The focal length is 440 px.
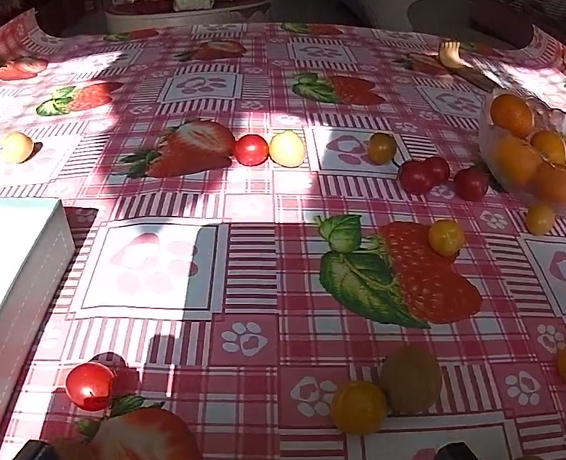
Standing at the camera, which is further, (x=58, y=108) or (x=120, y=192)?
(x=58, y=108)

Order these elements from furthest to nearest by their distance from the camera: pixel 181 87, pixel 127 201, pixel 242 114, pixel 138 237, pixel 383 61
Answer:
pixel 383 61, pixel 181 87, pixel 242 114, pixel 127 201, pixel 138 237

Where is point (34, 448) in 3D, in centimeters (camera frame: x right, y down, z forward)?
(-5.9, 5.0, 8.5)

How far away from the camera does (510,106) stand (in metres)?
0.296

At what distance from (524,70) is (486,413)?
566 millimetres

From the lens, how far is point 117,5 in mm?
1738

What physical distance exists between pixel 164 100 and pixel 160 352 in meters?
0.273

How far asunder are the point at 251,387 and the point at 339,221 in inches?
4.59

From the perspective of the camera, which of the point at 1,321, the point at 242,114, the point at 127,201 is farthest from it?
the point at 242,114

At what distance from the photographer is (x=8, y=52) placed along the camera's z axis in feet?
1.577

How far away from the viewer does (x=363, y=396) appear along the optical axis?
0.148m

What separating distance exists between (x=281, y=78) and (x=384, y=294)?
0.289 metres

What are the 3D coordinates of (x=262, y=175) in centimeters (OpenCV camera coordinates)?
(-1.3, -3.5, 28.6)

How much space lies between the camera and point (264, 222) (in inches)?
9.78

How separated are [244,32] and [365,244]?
1.442 feet

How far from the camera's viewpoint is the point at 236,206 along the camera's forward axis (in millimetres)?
261

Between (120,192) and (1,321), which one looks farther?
(120,192)

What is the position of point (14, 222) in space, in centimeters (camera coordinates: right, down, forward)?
(-14.2, -0.9, 20.7)

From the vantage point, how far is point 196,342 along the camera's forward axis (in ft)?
0.603

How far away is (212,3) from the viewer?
161.7cm

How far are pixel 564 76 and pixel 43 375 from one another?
0.677 metres

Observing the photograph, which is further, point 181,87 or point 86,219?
point 181,87

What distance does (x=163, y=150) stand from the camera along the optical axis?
0.309 meters
